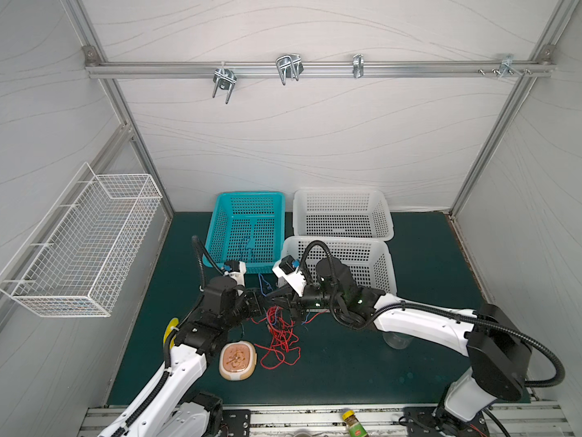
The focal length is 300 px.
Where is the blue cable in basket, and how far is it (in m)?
(256, 244), 1.134 m
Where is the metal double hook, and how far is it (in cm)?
(290, 64), 77.5 cm
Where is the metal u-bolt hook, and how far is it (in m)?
(225, 78), 0.834 m
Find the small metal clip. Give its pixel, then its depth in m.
(358, 68), 0.802 m
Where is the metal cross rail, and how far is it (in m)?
(93, 69), 0.789 m
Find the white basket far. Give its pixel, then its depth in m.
(360, 214), 1.233 m
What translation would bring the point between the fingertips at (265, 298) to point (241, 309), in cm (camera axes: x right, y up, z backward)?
-4.9, -1.6, 4.9
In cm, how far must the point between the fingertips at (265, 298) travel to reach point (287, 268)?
13.2
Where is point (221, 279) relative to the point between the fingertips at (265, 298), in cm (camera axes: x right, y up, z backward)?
-8.2, 5.9, 10.1
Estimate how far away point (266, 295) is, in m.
0.733
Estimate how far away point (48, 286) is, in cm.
63.0
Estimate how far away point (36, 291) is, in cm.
59.9
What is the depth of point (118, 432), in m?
0.415
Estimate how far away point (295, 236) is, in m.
1.041
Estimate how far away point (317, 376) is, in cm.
83.1
